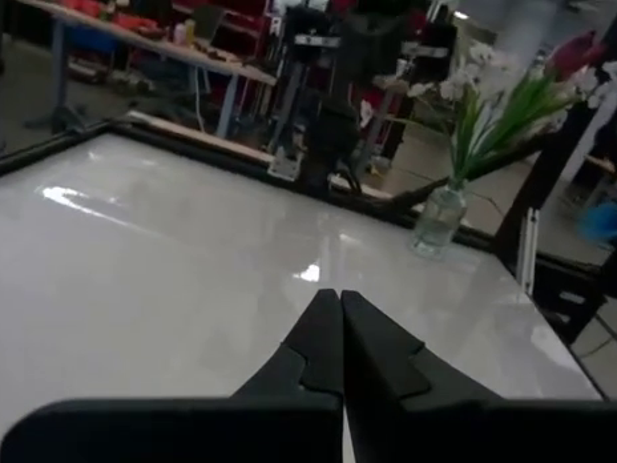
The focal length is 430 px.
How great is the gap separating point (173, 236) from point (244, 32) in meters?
3.588

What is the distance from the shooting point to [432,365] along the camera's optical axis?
0.068 meters

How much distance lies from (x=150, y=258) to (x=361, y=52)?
1.021 feet

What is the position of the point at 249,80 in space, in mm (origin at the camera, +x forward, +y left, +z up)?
(2965, 407, 1036)

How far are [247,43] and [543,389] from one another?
373.9 cm

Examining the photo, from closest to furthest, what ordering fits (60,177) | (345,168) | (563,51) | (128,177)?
(563,51)
(60,177)
(128,177)
(345,168)

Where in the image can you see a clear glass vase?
(442, 217)

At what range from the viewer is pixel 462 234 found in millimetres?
804

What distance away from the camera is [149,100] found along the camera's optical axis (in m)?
3.800

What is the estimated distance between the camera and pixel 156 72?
3523 mm

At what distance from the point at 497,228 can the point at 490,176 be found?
14.8cm

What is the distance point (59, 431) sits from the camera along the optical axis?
3.5 cm

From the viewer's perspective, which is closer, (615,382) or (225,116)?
(615,382)

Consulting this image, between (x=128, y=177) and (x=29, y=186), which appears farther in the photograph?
(x=128, y=177)

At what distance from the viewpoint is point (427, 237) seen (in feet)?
2.251

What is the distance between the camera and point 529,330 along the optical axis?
0.565 m

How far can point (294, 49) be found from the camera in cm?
50.8

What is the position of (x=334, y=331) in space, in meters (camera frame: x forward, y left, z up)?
(0.080, -0.005, -0.019)
